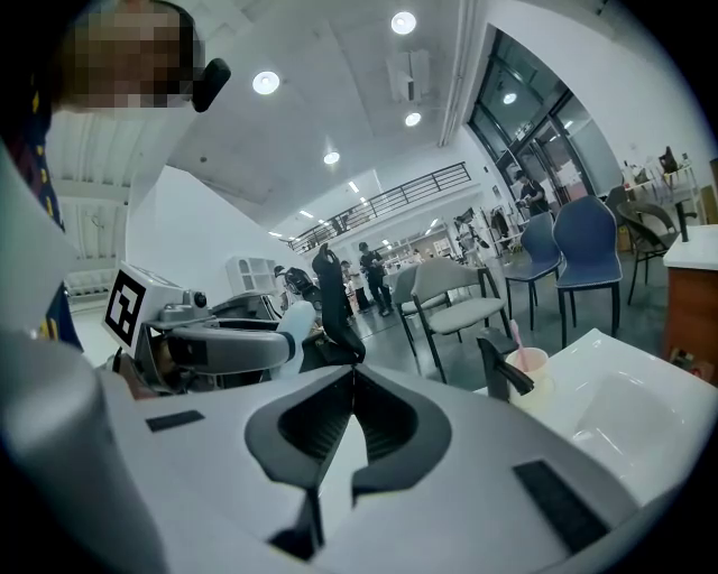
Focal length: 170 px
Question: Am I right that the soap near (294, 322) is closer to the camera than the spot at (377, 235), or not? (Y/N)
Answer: Y

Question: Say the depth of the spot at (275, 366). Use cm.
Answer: The camera is 11.7 centimetres from the spot at (275, 366).

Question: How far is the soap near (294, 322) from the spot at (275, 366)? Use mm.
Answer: Straight line: 41 millimetres.

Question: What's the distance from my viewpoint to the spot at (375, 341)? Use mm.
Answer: Estimated at 2252 millimetres.

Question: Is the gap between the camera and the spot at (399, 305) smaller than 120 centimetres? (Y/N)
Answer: N

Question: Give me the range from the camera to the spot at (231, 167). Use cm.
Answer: 390.9 centimetres, roughly.

